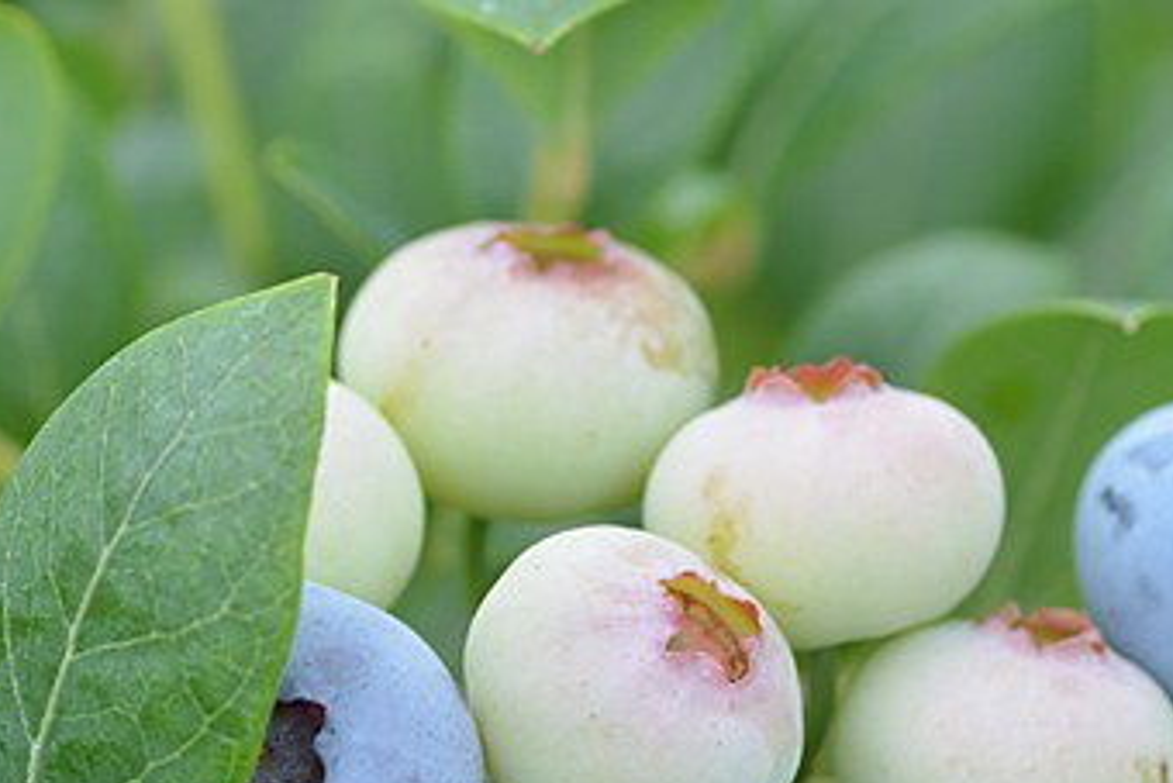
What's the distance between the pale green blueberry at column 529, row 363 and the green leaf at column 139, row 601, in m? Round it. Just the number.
0.03
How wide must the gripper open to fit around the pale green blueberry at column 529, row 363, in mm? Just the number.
16
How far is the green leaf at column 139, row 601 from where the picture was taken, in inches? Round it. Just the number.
6
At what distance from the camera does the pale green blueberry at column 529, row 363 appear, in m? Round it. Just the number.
0.18
